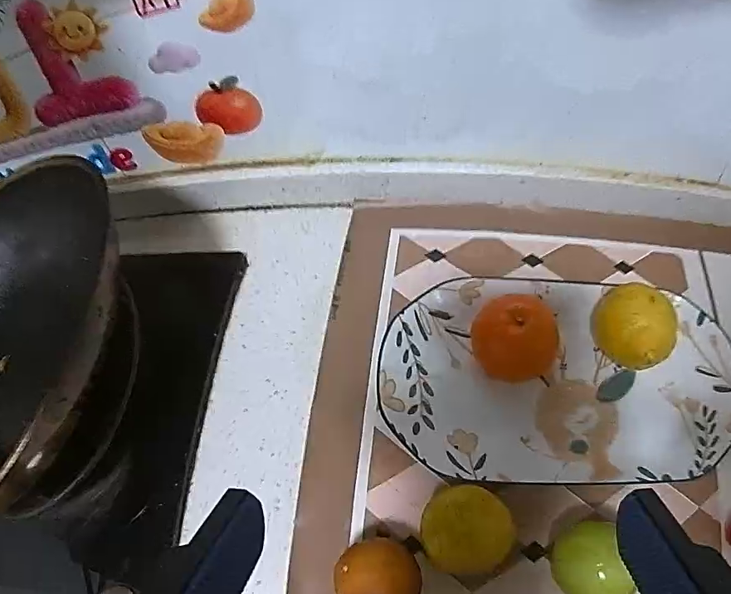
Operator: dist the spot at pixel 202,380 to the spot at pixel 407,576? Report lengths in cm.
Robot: Somewhere around 23.0 centimeters.
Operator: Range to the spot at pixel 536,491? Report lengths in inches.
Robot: It's roughly 12.5 inches from the lens.
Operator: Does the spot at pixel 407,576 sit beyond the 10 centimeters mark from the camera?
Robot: Yes.
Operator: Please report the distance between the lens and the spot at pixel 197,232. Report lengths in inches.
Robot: I'd estimate 19.8 inches.
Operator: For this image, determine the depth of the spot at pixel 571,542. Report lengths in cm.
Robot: Approximately 25.9 centimeters.
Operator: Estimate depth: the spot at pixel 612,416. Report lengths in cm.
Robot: The camera is 33.1 centimeters from the spot at pixel 612,416.
